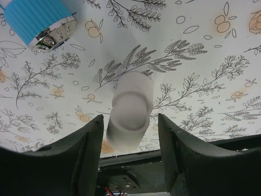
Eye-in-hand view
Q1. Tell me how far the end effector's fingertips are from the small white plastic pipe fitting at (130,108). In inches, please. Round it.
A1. The gap is 1 inch.

